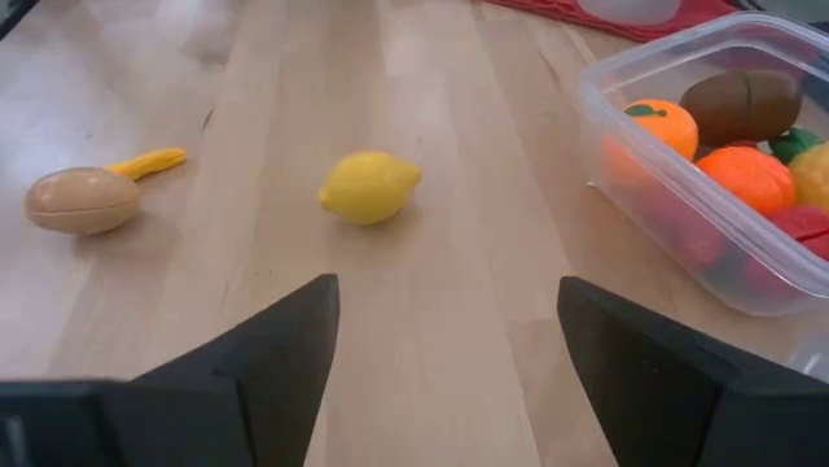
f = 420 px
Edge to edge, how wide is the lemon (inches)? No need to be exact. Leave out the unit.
2
